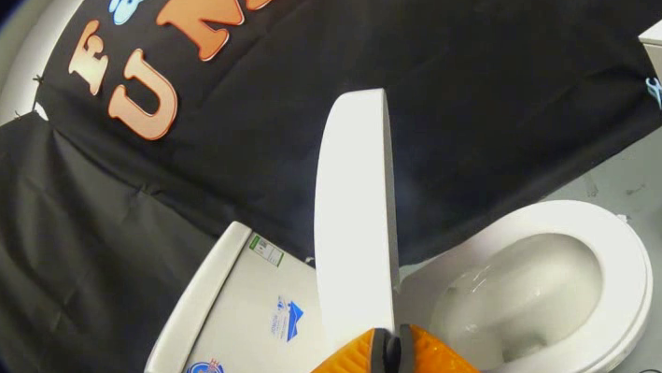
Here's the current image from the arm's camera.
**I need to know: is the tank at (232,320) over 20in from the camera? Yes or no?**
no

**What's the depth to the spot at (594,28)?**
0.599m

